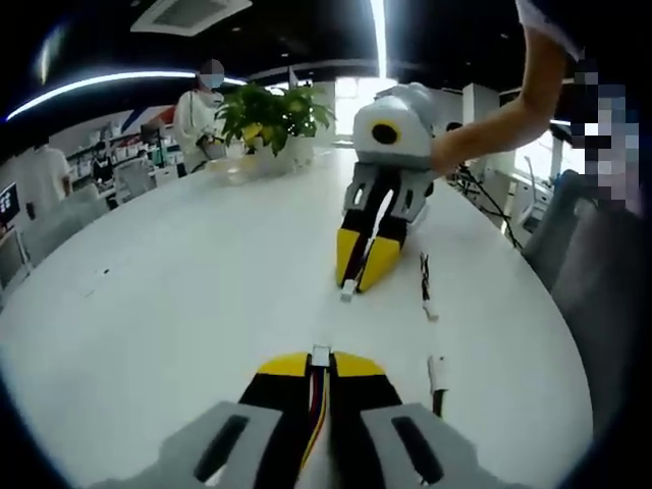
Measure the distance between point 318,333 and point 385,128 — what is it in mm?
172

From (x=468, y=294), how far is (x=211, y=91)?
176.9cm

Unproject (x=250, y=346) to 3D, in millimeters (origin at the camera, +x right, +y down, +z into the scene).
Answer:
(-51, 65, 131)

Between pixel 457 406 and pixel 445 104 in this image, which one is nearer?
pixel 457 406

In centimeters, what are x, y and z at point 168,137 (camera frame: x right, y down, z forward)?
(-341.7, -251.1, 325.0)

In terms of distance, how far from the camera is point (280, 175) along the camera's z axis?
2.050 feet

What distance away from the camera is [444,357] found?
11.7 cm

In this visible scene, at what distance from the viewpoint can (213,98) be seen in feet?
3.465

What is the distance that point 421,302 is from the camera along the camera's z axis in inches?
6.54

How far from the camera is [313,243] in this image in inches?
9.98

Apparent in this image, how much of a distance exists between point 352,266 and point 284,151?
0.514 metres

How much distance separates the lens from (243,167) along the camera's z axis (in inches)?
22.70

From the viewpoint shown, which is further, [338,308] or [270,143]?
[270,143]

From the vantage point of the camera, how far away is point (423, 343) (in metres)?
0.129

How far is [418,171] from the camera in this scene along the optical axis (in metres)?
0.189

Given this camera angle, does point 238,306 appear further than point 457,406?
Yes

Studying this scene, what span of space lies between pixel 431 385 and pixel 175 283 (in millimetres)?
243
